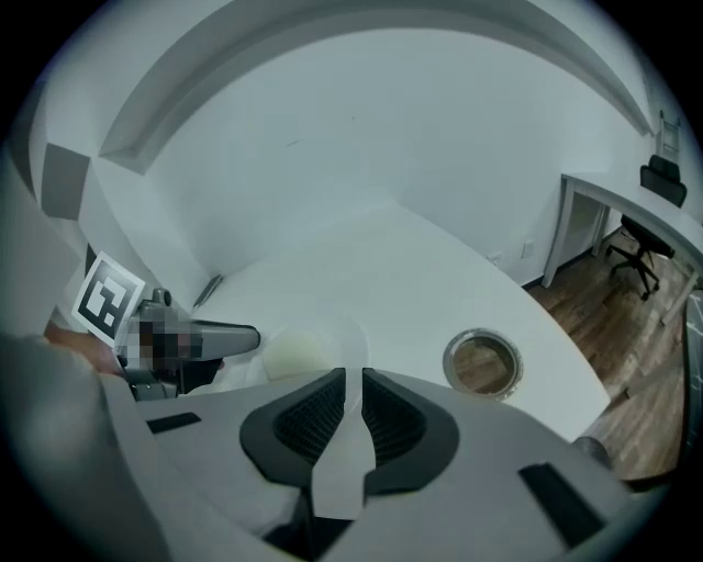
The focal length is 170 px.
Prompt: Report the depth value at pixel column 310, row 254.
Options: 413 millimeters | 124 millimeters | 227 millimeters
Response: 413 millimeters

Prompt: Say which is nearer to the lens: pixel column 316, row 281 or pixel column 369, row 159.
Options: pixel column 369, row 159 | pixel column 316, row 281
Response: pixel column 316, row 281

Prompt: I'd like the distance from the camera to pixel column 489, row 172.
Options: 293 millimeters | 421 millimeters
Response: 421 millimeters

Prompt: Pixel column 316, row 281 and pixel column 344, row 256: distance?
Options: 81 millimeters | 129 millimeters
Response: 81 millimeters

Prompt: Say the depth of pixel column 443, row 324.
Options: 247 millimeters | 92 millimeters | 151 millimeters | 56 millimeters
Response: 151 millimeters

